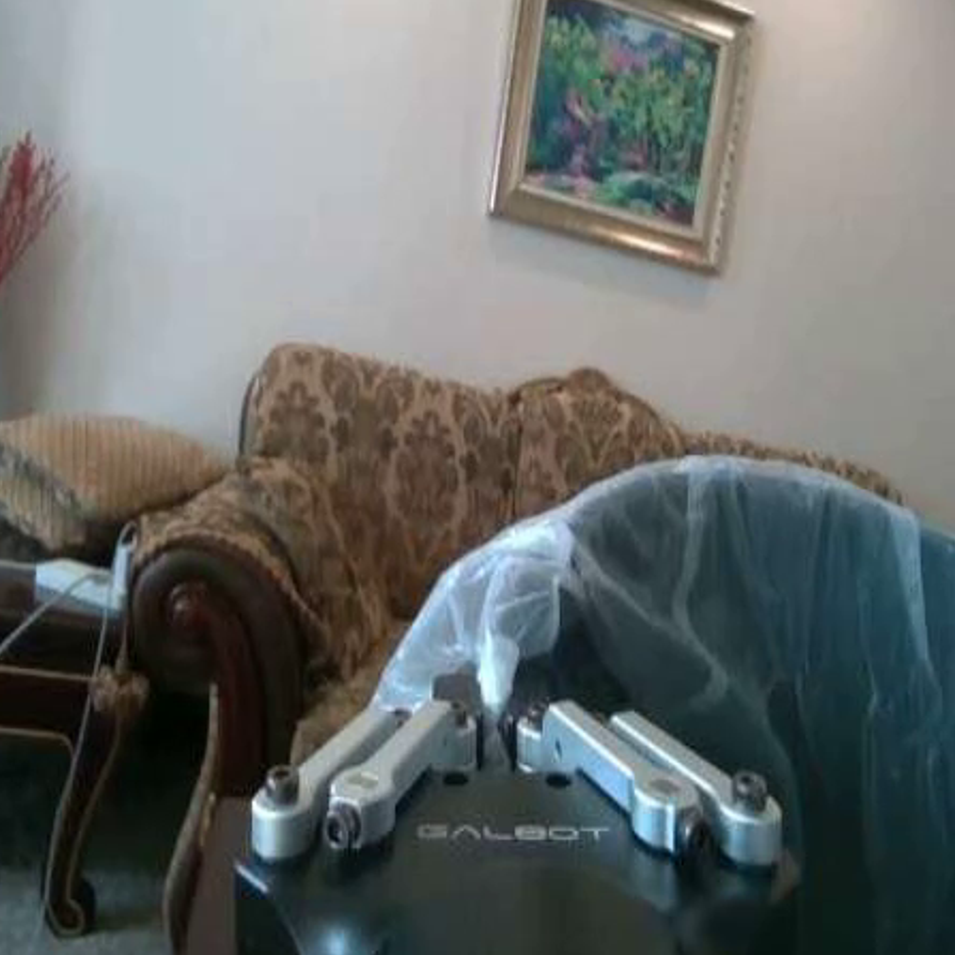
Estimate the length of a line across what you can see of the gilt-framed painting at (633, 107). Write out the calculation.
Physical size ≈ 81.4 cm
Opposite edges: (508, 89), (742, 123)
Size in pixels = √((742 − 508)² + (123 − 89)²) = 236 px
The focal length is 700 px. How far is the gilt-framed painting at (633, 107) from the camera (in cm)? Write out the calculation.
Depth = focal length × physical size ÷ size in pixels = 700 × 81.4 ÷ 236 = 241.4 cm
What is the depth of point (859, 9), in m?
2.442
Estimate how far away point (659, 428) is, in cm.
215.5
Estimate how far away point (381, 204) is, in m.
2.192
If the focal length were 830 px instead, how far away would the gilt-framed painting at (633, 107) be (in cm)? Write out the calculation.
Depth = focal length × physical size ÷ size in pixels = 830 × 81.4 ÷ 236 = 286.3 cm
